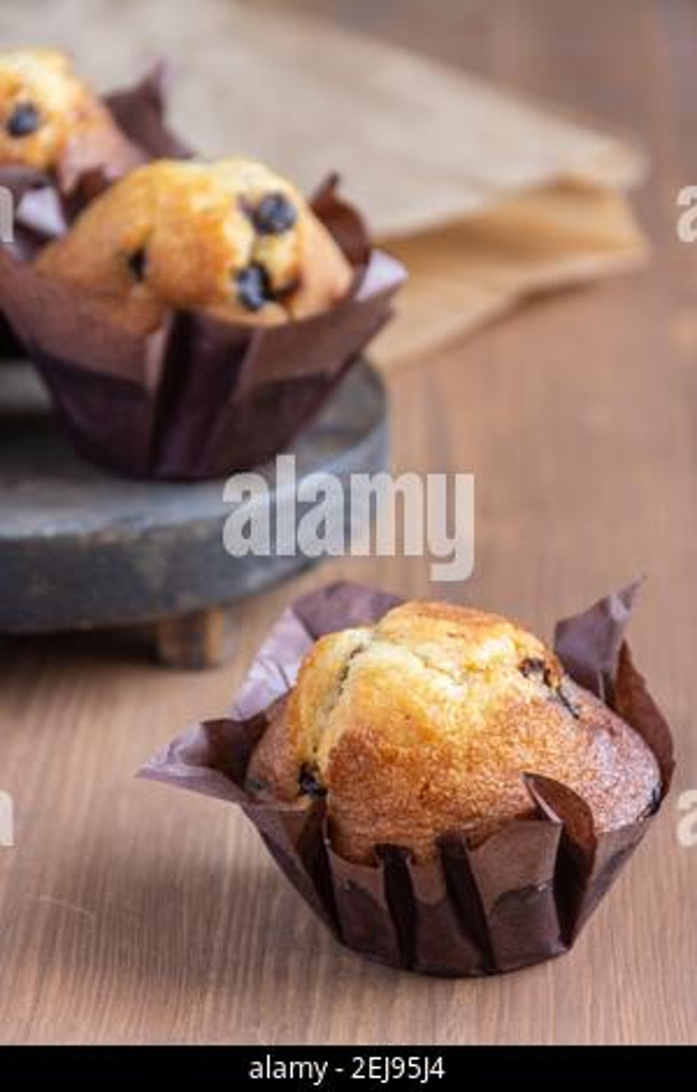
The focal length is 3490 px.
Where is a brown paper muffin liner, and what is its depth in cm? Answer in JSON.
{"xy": [470, 867], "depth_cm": 65.5}
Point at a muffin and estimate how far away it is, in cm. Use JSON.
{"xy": [442, 733], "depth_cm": 65.9}
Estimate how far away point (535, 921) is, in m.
0.672
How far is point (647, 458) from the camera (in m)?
0.916
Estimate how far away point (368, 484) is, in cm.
80.9
